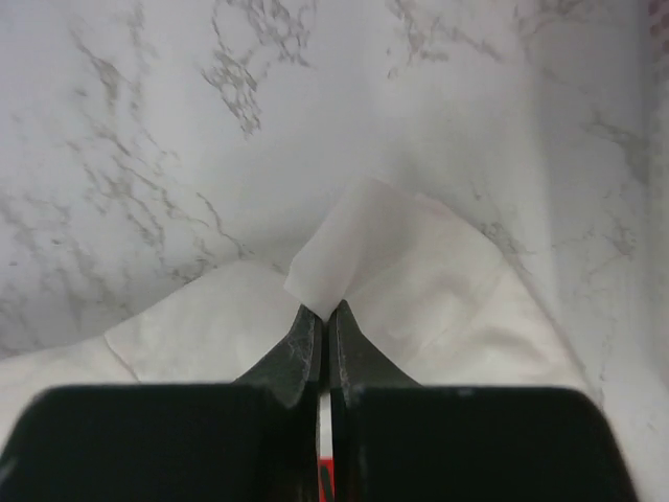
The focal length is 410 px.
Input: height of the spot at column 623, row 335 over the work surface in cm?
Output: Roughly 0.0 cm
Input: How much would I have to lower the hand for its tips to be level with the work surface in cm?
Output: Roughly 9.5 cm
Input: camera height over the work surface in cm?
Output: Roughly 23.8 cm
